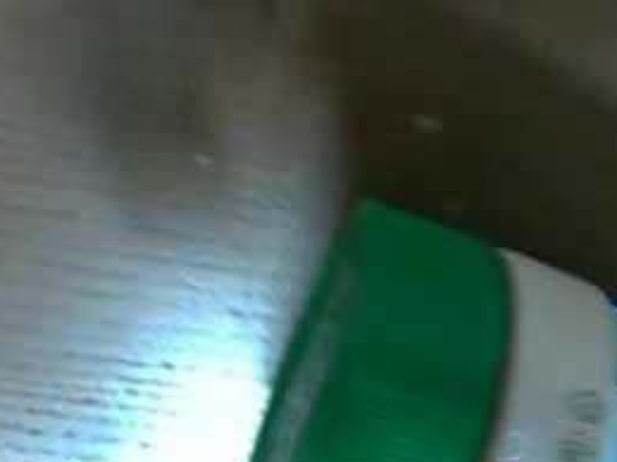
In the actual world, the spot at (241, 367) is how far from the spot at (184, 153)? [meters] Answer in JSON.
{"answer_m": 0.045}

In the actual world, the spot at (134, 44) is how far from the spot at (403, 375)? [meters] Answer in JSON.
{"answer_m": 0.085}

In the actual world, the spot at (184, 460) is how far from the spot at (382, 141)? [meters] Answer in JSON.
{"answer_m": 0.079}

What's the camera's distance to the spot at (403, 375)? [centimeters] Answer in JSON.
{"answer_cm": 10.3}

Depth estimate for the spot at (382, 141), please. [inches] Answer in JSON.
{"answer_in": 6.1}

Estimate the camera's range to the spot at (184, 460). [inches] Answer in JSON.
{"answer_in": 6.7}

